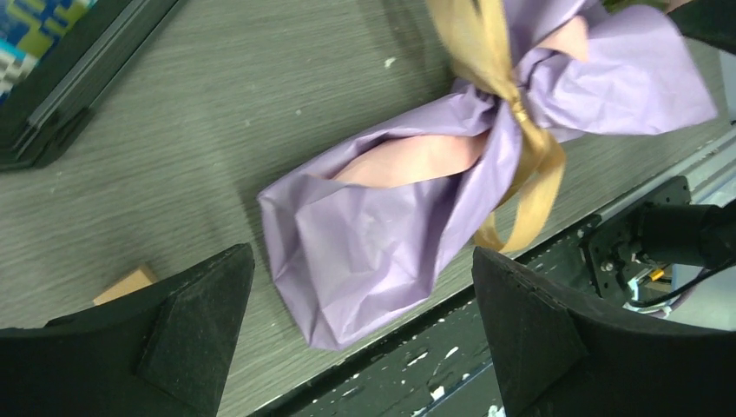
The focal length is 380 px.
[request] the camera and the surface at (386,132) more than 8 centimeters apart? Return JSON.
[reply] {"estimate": true}
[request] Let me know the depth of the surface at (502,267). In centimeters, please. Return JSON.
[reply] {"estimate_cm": 11.9}
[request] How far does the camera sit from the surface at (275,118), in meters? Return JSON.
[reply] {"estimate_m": 0.245}
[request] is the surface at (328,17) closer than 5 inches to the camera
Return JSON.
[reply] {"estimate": false}
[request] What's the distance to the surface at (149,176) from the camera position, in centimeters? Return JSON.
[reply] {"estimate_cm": 21.4}
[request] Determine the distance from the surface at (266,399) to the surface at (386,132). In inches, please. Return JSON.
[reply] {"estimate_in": 7.3}
